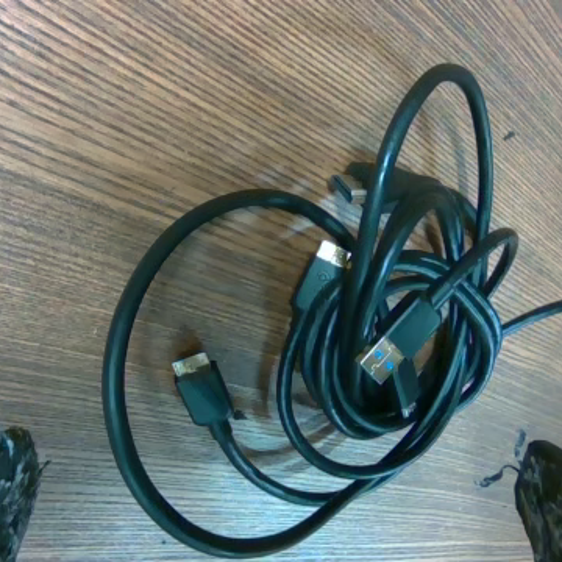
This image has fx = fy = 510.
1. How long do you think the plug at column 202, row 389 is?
about 25 millimetres
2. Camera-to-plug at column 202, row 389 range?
about 170 millimetres
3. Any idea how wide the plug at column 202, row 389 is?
about 15 millimetres
